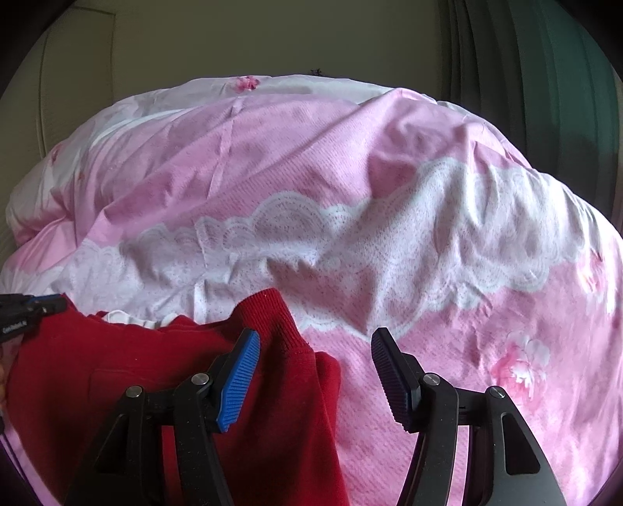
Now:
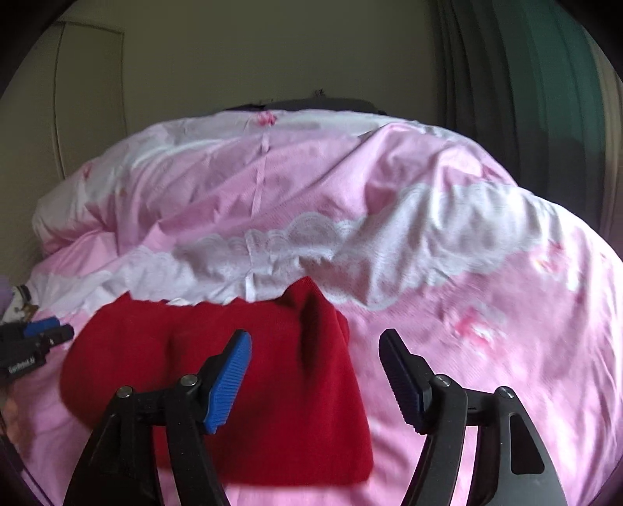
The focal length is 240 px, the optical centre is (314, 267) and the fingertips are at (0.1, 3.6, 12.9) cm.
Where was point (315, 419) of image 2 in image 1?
out of view
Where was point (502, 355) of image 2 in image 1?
[539, 404]
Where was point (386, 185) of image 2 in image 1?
[399, 157]
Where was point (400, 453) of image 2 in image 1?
out of view
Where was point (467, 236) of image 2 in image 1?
[508, 237]
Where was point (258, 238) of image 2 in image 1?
[212, 229]
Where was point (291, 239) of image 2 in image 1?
[259, 231]
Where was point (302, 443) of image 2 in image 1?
out of view
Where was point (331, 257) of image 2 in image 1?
[315, 261]
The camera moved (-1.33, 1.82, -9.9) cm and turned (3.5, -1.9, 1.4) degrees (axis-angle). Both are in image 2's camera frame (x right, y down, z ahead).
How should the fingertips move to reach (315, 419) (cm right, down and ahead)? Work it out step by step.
Same point in image 1: out of view, so can't triangulate
Depth ~ 15.8 cm
Right of the camera ~ 0.0 cm
Down from the camera ~ 11.7 cm
Offset = (right, down, depth) - fingertips = (0.0, 11.7, 15.8) - (0.1, 3.6, 12.9) = (-0.1, 8.1, 2.9) cm
Between the fingers? no
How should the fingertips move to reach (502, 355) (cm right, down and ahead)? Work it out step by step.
Same point in image 1: (539, 404)
Lens distortion: too large to triangulate
Depth ~ 18.9 cm
Right of the camera ~ 20.5 cm
Down from the camera ~ 9.6 cm
Offset = (right, down, depth) - fingertips = (20.5, 9.6, 18.9) - (0.1, 3.6, 12.9) = (20.4, 6.0, 6.0) cm
Between the fingers? no
